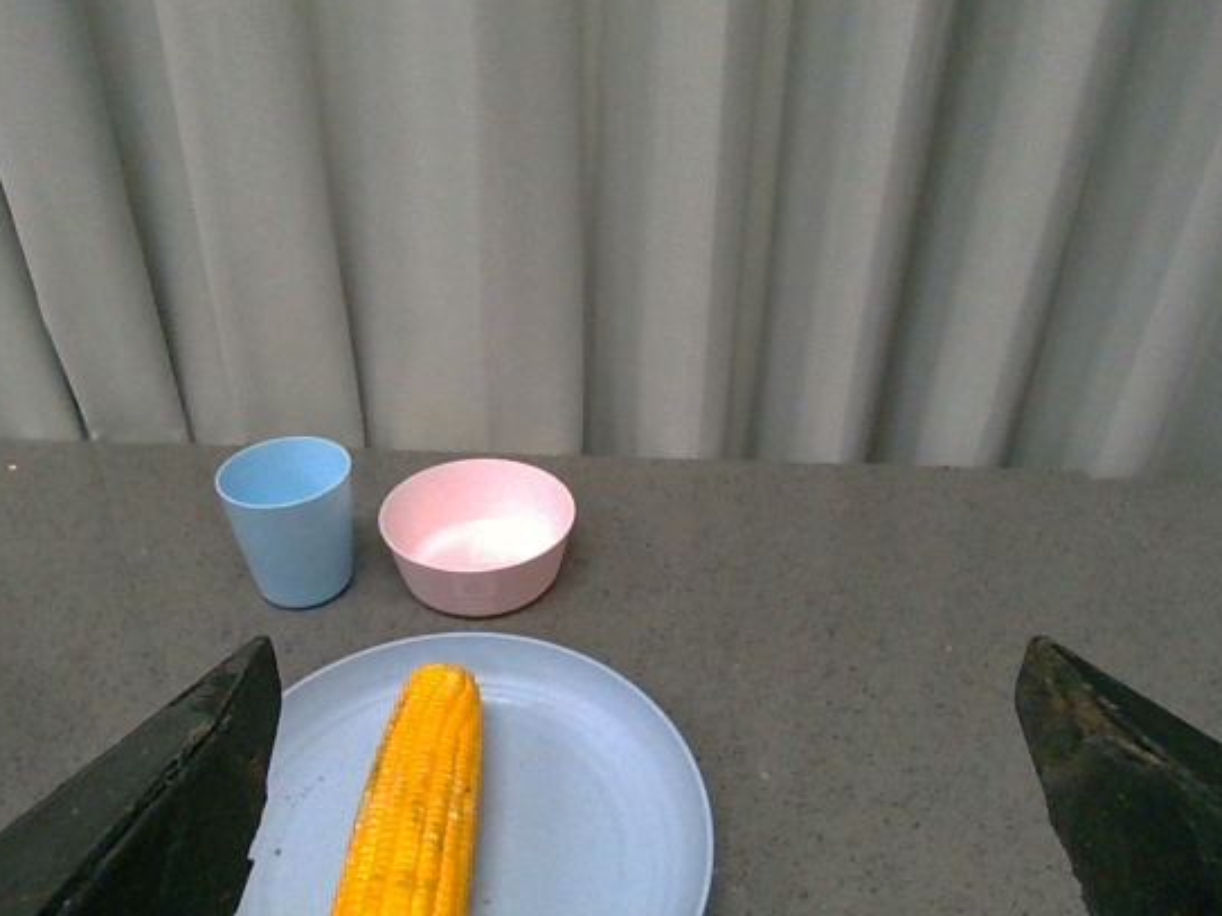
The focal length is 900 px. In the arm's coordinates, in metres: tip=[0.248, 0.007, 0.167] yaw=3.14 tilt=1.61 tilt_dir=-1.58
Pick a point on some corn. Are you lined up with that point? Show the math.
Corn: pixel (399, 910)
Spot straight below the gripper: below the picture
Gap right in the picture: about -0.070 m
Gap up in the picture: about 0.127 m
Picture right, in the arm's axes = (cos(yaw), sin(yaw)) = (cos(3.14), sin(3.14)) = (-1.000, 0.002)
Picture up, in the arm's axes = (-sin(yaw), cos(yaw)) = (-0.002, -1.000)
Move = gap right * picture right + gap up * picture up = -0.070 * (-1.000, 0.002) + 0.127 * (-0.002, -1.000) = (0.070, -0.127) m
Goal = tip + move = (0.248, 0.007) + (0.070, -0.127) = (0.318, -0.120) m
Length of the move = sqrt(0.070^2 + (-0.127)^2) = 0.145 m
Lined up (within 0.02 m)? 0.145 >= 0.02, so no
